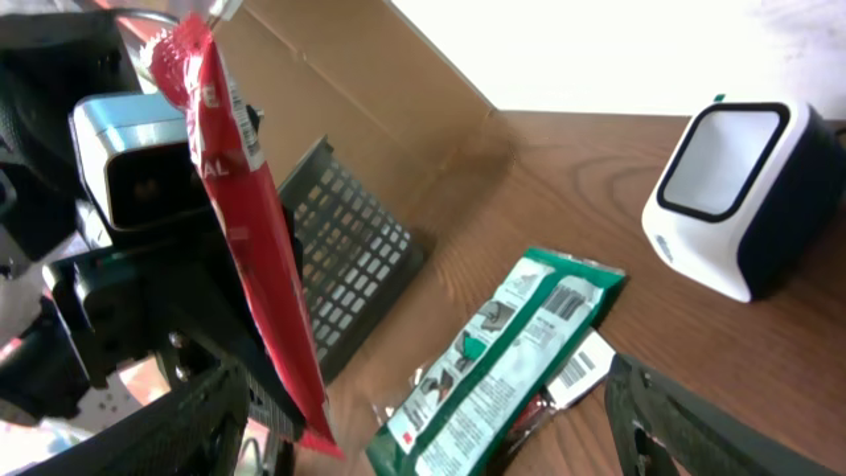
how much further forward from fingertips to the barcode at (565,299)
10.9 inches
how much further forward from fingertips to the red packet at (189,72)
1.6 inches
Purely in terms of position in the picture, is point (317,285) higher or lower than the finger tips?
higher
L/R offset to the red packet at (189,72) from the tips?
2.3 inches to the left
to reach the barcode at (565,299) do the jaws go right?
yes
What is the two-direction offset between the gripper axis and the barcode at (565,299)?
5.4 inches to the right, 6.1 inches down
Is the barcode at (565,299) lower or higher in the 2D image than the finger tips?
higher
